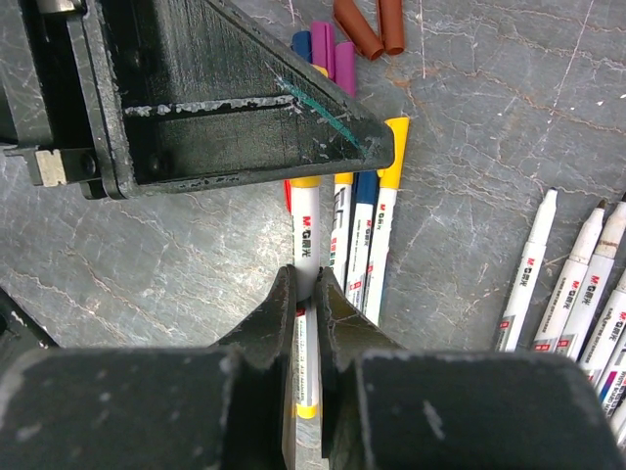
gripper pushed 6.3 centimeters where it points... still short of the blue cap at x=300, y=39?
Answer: yes
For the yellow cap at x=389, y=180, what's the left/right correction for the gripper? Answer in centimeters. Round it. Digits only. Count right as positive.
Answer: 5
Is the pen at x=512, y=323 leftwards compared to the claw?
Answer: no
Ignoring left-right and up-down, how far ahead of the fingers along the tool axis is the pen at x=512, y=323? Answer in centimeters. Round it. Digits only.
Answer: 1
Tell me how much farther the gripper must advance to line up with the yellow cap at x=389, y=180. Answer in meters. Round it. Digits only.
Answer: 0.08
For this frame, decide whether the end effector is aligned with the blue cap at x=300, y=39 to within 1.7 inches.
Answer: yes
